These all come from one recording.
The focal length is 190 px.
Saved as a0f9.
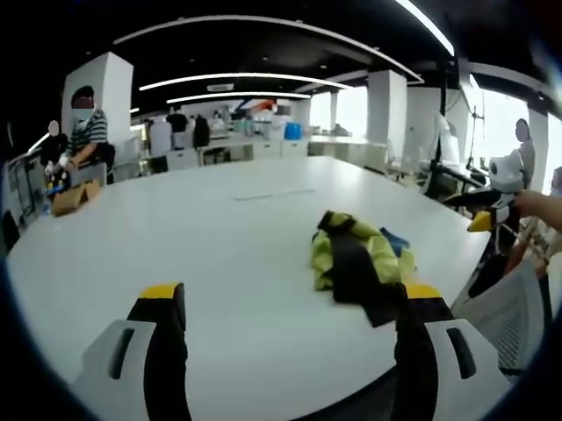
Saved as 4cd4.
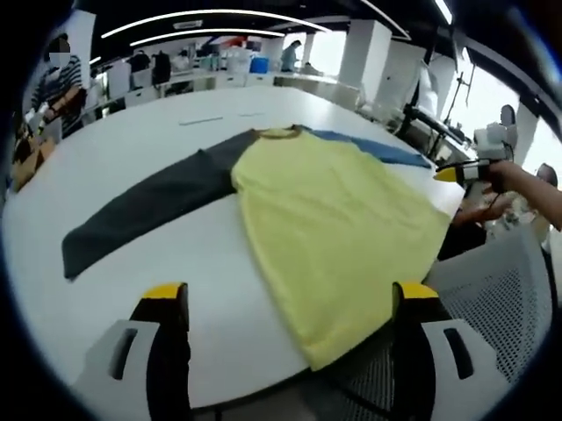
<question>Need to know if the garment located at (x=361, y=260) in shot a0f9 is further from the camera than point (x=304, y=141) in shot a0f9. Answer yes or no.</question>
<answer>no</answer>
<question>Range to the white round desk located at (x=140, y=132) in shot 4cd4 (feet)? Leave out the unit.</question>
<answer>1.3</answer>
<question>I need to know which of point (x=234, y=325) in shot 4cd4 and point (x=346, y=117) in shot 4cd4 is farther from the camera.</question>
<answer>point (x=346, y=117) in shot 4cd4</answer>
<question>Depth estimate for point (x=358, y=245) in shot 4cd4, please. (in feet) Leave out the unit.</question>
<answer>0.7</answer>
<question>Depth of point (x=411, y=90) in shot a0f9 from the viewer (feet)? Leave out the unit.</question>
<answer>10.7</answer>
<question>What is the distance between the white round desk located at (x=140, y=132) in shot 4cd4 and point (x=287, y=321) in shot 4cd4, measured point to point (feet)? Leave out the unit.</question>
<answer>1.9</answer>
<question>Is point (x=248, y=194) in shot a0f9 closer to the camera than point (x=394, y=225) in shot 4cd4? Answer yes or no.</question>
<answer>no</answer>
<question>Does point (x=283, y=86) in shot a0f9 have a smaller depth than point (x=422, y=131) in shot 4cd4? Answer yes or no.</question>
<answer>no</answer>
